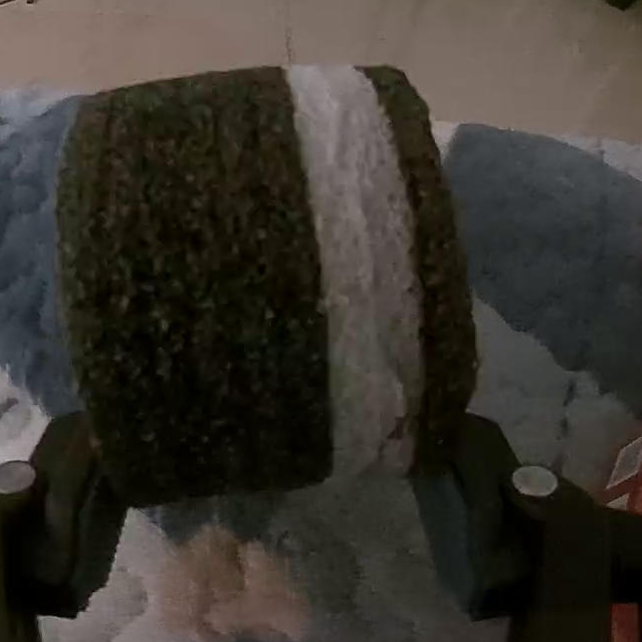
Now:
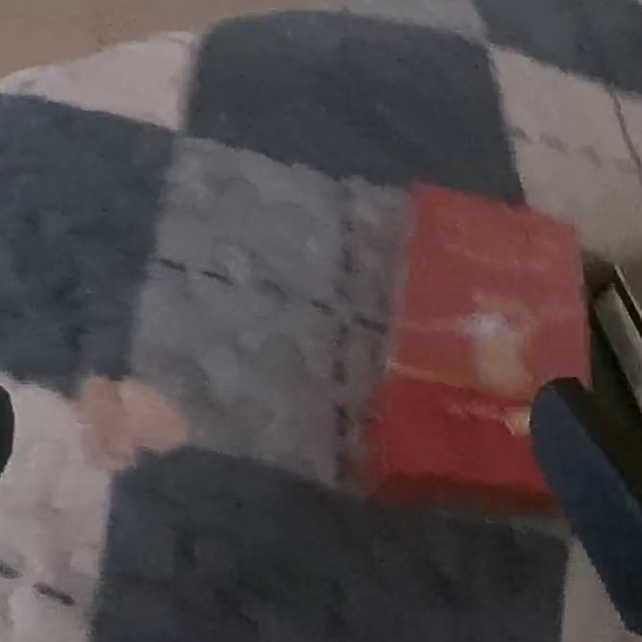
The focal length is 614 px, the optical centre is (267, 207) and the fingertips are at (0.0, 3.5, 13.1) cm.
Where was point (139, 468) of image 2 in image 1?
out of view
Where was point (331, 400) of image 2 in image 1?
out of view
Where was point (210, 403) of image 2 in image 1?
[348, 606]
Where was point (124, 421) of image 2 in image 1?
[235, 593]
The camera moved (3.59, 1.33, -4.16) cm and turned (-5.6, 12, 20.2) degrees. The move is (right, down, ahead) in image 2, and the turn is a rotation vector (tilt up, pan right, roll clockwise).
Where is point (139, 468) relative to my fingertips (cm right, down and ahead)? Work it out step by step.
Same point in image 1: out of view, so can't triangulate
Estimated depth ~ 15.2 cm
Right of the camera ~ -3.4 cm
Down from the camera ~ 7.0 cm
Offset = (right, down, depth) - fingertips = (-3.4, 7.0, 15.2) - (0.0, 3.5, 13.1) = (-3.4, 3.5, 2.1) cm
Would the fingertips close on that exact spot? no
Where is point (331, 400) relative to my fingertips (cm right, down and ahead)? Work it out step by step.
Same point in image 1: out of view, so can't triangulate
Estimated depth ~ 16.8 cm
Right of the camera ~ 1.8 cm
Down from the camera ~ 5.5 cm
Offset = (right, down, depth) - fingertips = (1.8, 5.5, 16.8) - (0.0, 3.5, 13.1) = (1.8, 2.0, 3.7) cm
Would the fingertips close on that exact spot? no
